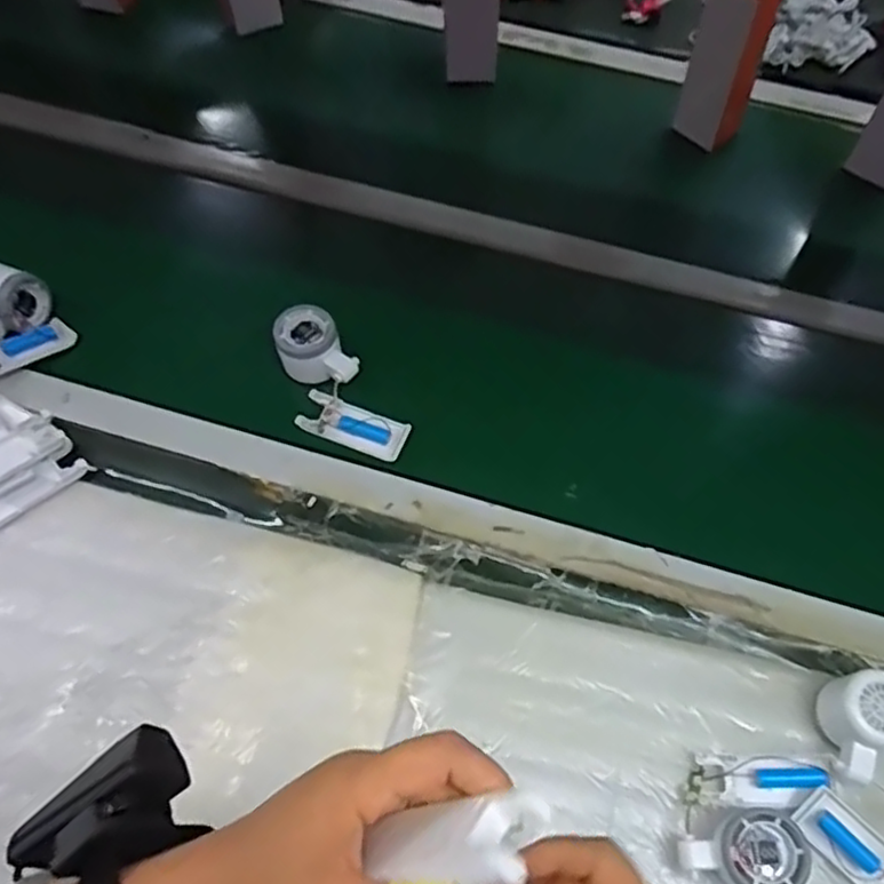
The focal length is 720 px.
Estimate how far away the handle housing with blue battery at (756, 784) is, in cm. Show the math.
Opposite edges: (685, 780), (831, 784)
Physical size ≈ 11.1 cm
Size in the image = √((831 − 685)² + (784 − 780)²) = 146 px
Distance = focal length × physical size / size in the image = 720 × 11.1 / 146 = 54.7 cm
